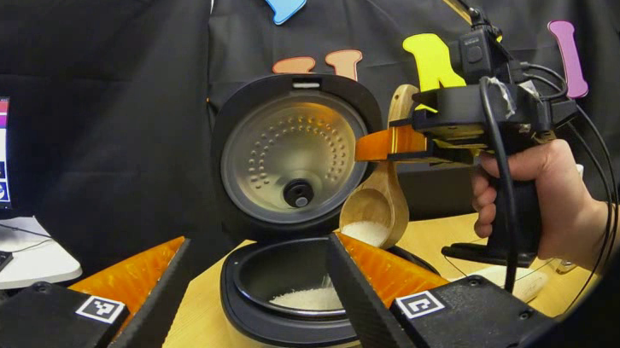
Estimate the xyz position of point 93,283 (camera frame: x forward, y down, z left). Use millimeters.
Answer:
(78, 59, 84)

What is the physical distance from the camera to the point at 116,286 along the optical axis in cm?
8.3

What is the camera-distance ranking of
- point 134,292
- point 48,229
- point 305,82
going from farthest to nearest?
point 48,229
point 305,82
point 134,292

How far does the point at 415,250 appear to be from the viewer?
0.61 metres

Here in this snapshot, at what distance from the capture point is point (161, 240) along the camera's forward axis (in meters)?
0.88

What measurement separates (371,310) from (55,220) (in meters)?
0.95

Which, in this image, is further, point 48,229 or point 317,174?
point 48,229

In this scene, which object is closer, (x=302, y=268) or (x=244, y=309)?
(x=244, y=309)

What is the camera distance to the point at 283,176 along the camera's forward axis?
0.35 metres

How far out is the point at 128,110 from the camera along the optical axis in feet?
2.34

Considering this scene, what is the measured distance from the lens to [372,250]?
0.14 meters

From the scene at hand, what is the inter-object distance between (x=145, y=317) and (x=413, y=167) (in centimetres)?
79.3

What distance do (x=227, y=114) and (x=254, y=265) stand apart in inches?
8.16

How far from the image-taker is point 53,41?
423 mm

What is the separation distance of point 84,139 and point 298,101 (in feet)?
2.45

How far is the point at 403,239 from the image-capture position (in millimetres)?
684

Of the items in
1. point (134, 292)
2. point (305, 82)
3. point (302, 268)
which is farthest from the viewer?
point (302, 268)

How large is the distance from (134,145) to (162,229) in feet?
1.19

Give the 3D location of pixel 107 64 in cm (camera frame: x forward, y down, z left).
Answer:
(60.8, -37.0, 63.3)

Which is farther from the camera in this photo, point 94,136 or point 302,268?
point 94,136

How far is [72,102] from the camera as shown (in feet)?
1.80

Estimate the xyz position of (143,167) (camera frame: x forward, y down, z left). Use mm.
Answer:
(790, -4, 552)

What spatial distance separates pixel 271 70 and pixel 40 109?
2.626 ft
